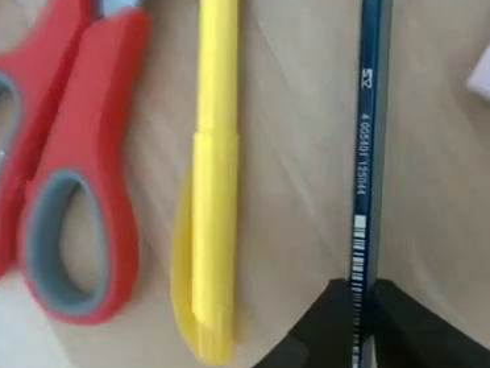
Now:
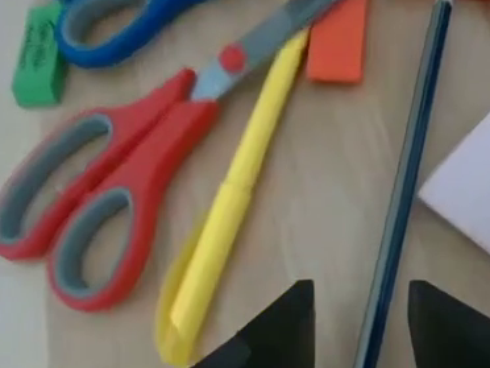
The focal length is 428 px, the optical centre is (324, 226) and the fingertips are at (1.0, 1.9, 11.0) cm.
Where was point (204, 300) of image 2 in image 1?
[225, 283]
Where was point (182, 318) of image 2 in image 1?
[208, 313]
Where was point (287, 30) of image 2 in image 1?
out of view
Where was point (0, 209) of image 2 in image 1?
out of view
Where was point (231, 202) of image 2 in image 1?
[216, 157]
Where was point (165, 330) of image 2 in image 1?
[193, 329]
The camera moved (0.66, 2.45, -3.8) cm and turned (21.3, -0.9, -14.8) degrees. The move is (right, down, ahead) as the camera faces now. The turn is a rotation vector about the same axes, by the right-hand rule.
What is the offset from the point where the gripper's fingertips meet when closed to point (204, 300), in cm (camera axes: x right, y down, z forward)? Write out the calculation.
In image 1: (225, 283)
Lens distortion: small
Without the rotation = (225, 283) rotated by (-21.3, 0.9, 14.8) degrees = (186, 428)
Shift in y = 428 - 300 = 128 px
Pixels from centre = 428 - 226 = 202 px
Depth = (focal length × move down - pixels from centre × move ahead) / shift = (428 × 2.45 - 202 × (-3.8)) / 128 = (1048.6 - (-767.6)) / 128 = 1816.2 / 128 = 14.2 cm
Right of the camera = (x - centre x) × depth / focal length = (204 - 324) × 14.2 / 428 = -4.0 cm
Down from the camera = (y - centre y) × depth / focal length = (300 - 226) × 14.2 / 428 = 2.5 cm
From the fingertips = (right, down, depth) - fingertips = (-4.0, 2.5, 14.2) - (1.0, 1.9, 11.0) = (-5.0, 0.6, 3.2) cm
Between the fingers? no
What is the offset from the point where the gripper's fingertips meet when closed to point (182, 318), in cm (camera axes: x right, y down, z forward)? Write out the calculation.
In image 1: (208, 313)
Lens distortion: small
Without the rotation = (208, 313) rotated by (-21.3, 0.9, 14.8) degrees = (155, 459)
Shift in y = 459 - 318 = 141 px
Pixels from centre = 459 - 226 = 233 px
Depth = (focal length × move down - pixels from centre × move ahead) / shift = (428 × 2.45 - 233 × (-3.8)) / 141 = (1048.6 - (-885.4)) / 141 = 1934 / 141 = 13.7 cm
Right of the camera = (x - centre x) × depth / focal length = (182 - 324) × 13.7 / 428 = -4.5 cm
Down from the camera = (y - centre y) × depth / focal length = (318 - 226) × 13.7 / 428 = 2.9 cm
From the fingertips = (right, down, depth) - fingertips = (-4.5, 2.9, 13.7) - (1.0, 1.9, 11.0) = (-5.5, 1.0, 2.7) cm
Between the fingers? no
